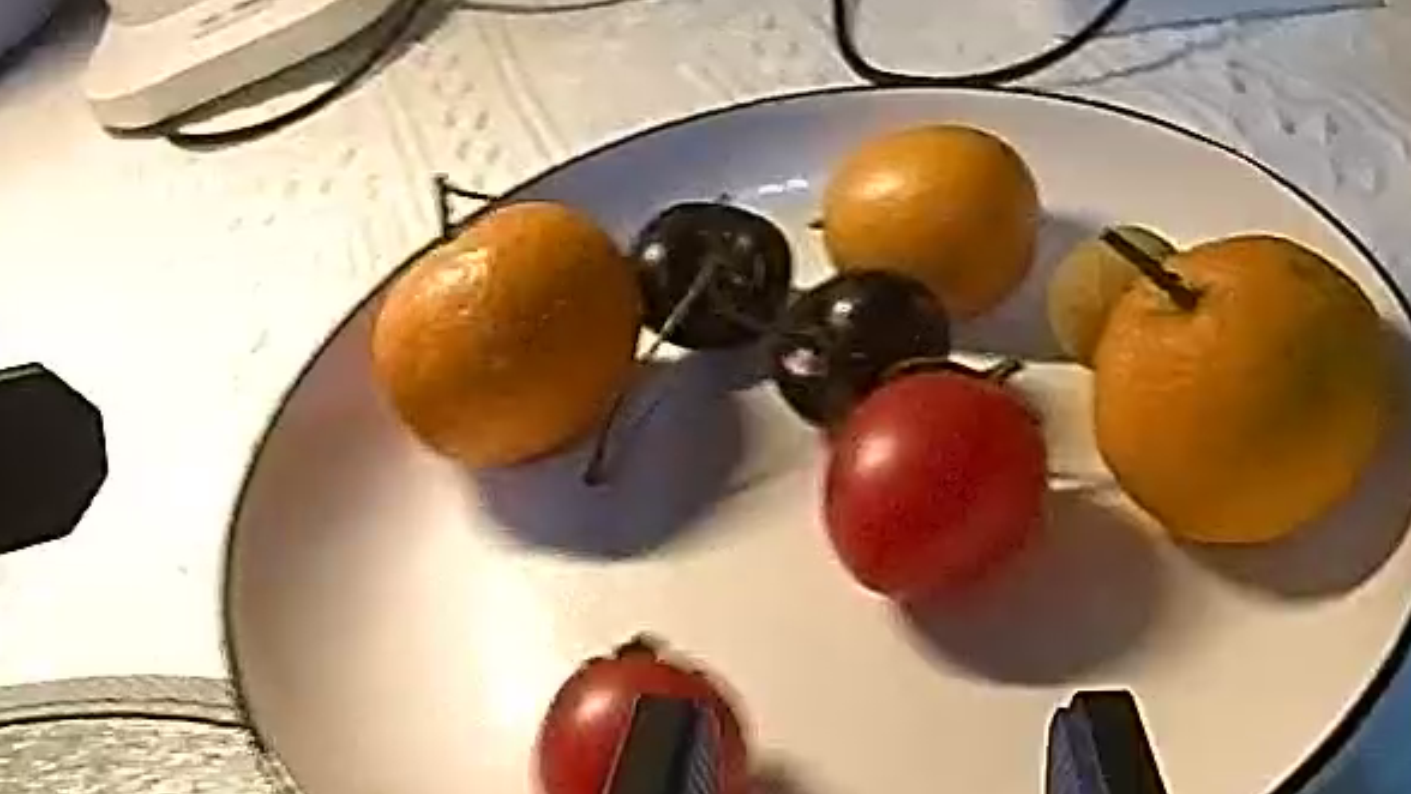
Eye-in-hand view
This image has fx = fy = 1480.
Q: Someone wants to drag the plate at x=413, y=603 to the small red tomato at x=932, y=483. Do they drag it right or left in the picture?
A: right
Q: Would the gripper, opening to 0.05 m, be wide enough for the small red tomato at x=932, y=483?
A: Yes
Q: with the small red tomato at x=932, y=483 as reference, is the plate at x=413, y=603 up or down in the image
A: down
